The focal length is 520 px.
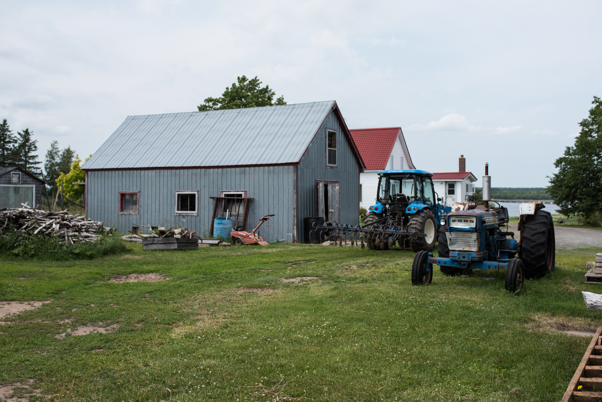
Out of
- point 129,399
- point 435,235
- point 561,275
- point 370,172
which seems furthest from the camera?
point 370,172

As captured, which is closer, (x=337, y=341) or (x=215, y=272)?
(x=337, y=341)

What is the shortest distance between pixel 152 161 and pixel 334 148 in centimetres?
779

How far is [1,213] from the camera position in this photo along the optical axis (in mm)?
15270

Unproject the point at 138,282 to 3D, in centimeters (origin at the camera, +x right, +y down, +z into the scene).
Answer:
(-318, 159, 1022)

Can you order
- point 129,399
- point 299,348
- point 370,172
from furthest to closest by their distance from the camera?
point 370,172
point 299,348
point 129,399

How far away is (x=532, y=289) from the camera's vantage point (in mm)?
8575

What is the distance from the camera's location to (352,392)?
4.55 m

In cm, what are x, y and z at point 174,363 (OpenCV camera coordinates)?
(-128, 164, 529)

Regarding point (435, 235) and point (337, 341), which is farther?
point (435, 235)

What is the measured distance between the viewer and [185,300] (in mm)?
8461

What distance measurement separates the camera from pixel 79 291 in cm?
919

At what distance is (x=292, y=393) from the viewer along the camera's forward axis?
4546mm

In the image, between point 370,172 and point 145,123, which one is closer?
point 145,123

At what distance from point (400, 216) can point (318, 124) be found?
6998 mm

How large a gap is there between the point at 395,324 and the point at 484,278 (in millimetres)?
3917

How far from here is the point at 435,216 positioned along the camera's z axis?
15.9 meters

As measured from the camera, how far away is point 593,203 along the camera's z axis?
112ft

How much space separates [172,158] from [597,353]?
18.9 meters

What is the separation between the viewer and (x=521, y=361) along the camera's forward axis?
519 cm

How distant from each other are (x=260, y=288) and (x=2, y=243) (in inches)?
343

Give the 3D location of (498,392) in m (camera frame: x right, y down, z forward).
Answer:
(1.71, 1.66, 4.49)

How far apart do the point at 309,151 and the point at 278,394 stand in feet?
52.9
